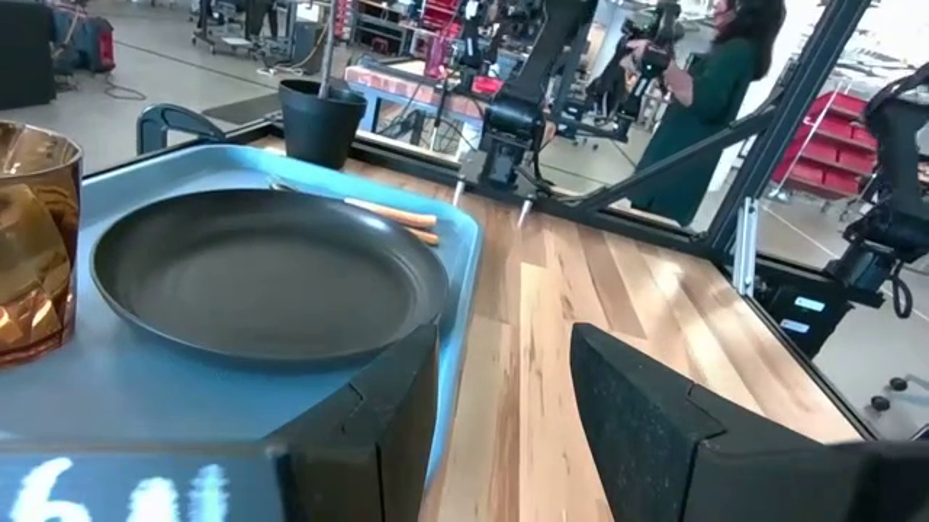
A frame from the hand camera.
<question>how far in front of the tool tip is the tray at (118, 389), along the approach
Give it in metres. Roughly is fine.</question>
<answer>0.12 metres</answer>
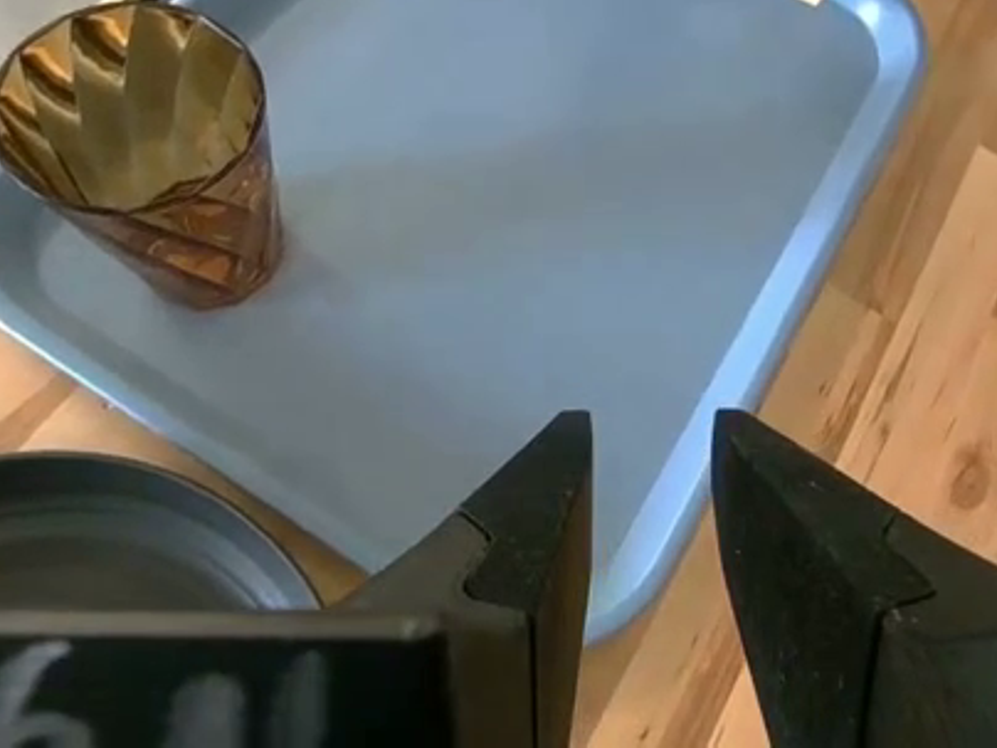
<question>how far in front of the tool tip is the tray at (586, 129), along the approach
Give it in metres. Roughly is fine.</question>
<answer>0.35 metres</answer>
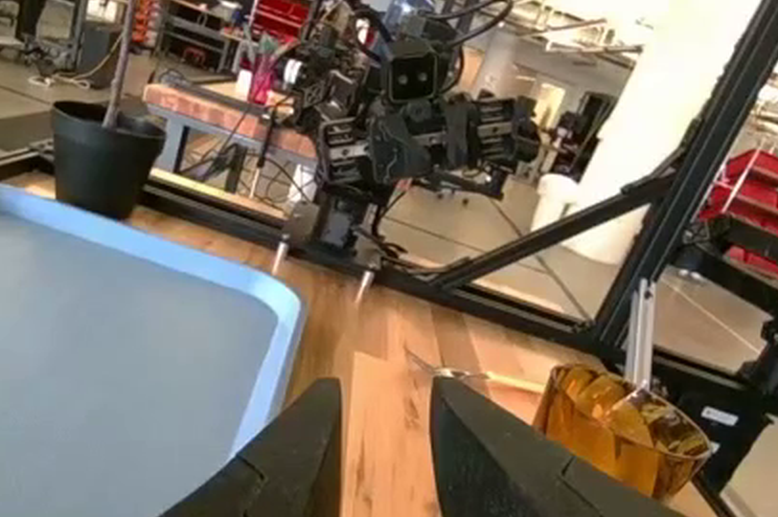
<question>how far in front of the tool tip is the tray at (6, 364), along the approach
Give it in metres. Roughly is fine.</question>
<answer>0.25 metres</answer>
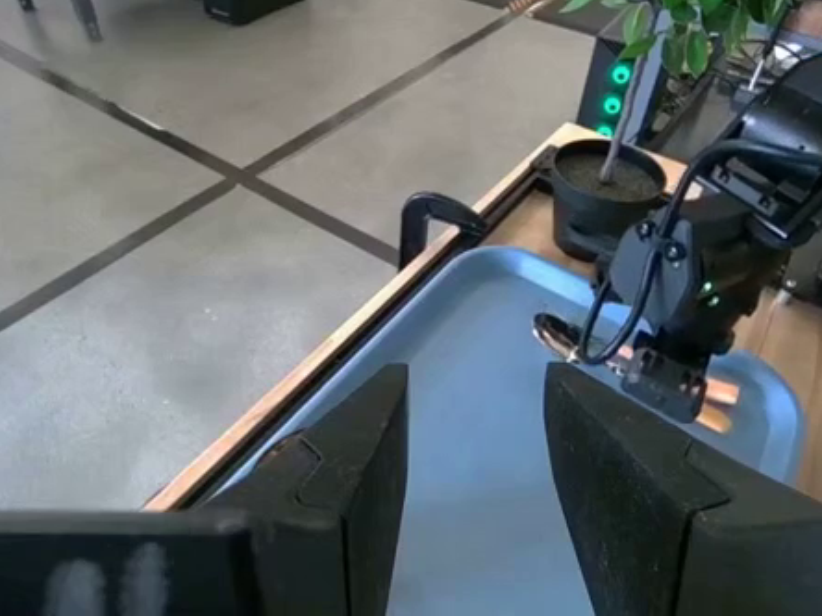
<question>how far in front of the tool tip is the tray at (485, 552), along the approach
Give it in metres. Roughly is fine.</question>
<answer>0.25 metres</answer>
